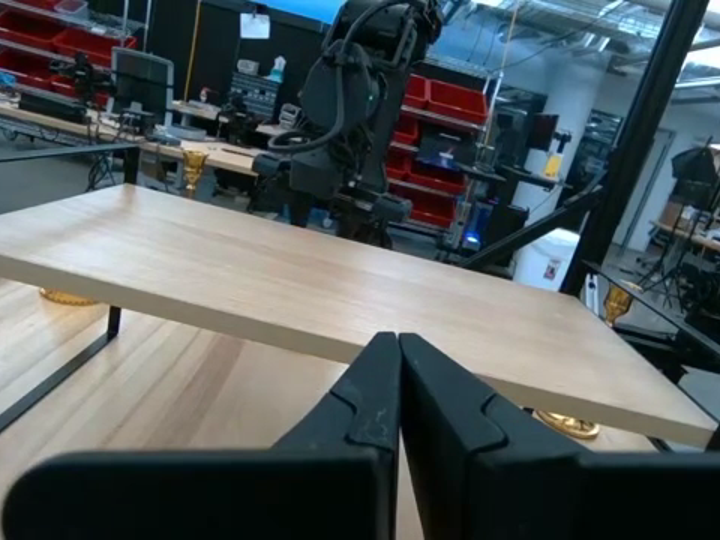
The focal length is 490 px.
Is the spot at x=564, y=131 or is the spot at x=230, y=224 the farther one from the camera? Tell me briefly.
The spot at x=564, y=131 is farther.
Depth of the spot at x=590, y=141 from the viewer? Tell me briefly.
Roughly 3.81 m from the viewpoint.
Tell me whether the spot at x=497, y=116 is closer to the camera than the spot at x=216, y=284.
nope
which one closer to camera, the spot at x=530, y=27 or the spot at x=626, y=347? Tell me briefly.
Closer: the spot at x=626, y=347
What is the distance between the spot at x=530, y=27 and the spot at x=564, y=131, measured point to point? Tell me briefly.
0.82 m
